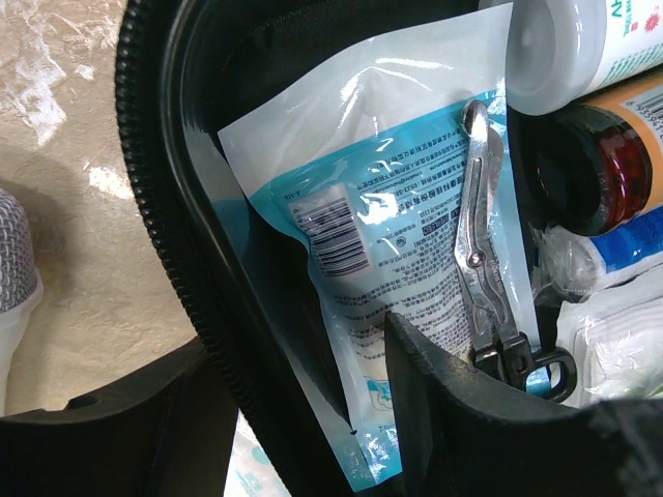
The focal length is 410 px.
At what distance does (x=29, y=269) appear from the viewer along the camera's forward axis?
12.4cm

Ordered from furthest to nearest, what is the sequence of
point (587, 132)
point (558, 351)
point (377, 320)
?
point (558, 351) → point (377, 320) → point (587, 132)

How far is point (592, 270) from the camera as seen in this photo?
0.147m

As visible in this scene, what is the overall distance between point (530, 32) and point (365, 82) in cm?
4.9

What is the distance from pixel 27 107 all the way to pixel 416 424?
150 millimetres

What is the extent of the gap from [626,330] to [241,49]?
184 mm

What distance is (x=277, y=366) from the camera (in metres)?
0.112

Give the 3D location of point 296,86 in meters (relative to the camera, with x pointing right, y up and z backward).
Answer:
(-0.012, 0.049, -0.119)

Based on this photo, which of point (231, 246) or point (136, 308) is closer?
point (231, 246)

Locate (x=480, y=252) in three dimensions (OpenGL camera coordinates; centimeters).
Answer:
(5.3, 0.0, -15.0)

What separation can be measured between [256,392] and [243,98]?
0.088 m

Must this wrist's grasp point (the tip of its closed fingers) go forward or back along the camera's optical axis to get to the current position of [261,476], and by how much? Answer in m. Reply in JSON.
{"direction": "forward", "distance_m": 0.043}

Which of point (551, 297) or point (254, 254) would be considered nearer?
point (254, 254)

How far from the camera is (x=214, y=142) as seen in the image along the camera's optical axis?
116mm

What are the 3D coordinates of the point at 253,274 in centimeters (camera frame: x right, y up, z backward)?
(-2.3, -0.6, -10.8)

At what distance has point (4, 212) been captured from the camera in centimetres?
11.3

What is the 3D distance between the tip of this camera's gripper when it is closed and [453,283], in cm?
5.3

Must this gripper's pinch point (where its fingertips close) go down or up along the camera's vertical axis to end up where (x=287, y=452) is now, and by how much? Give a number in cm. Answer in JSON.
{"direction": "down", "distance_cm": 3.6}

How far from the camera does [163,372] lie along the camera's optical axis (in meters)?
0.088

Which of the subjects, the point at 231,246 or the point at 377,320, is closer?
the point at 231,246

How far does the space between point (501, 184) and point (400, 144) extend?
1.64 inches

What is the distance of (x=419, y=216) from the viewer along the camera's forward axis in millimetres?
138

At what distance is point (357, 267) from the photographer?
0.139 meters

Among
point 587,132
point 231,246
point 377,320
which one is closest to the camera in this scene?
point 231,246

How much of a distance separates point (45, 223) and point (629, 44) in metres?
0.189

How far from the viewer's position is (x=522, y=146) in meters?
0.144

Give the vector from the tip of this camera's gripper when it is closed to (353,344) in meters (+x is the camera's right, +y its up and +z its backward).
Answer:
(0.014, -0.011, -0.008)
